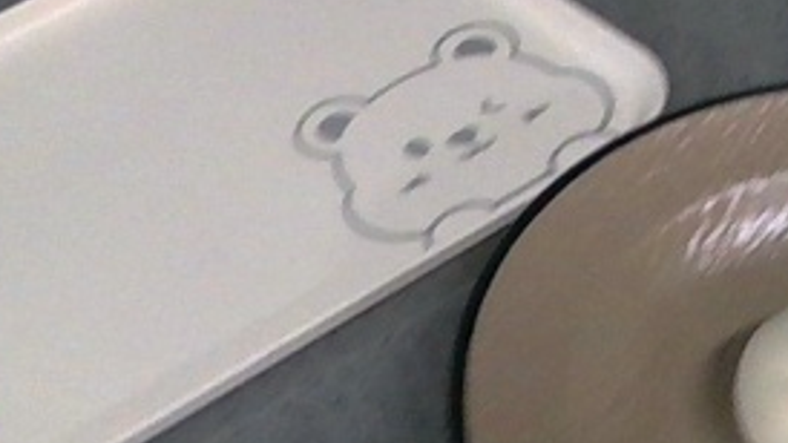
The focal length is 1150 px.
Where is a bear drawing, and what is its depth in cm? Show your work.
Pixel: (487, 119)
Opposite edges: (342, 191), (567, 69)
Size in the image = sqrt((567 - 342)^2 + (191 - 69)^2) = 256 px
True size ≈ 10.5 cm
Depth = focal length * true size / size in the image = 1150 * 10.5 / 256 = 47.2 cm
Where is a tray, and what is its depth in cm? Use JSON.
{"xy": [116, 197], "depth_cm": 46.8}
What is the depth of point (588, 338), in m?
0.324
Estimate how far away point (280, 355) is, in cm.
37.9
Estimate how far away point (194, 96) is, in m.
0.510
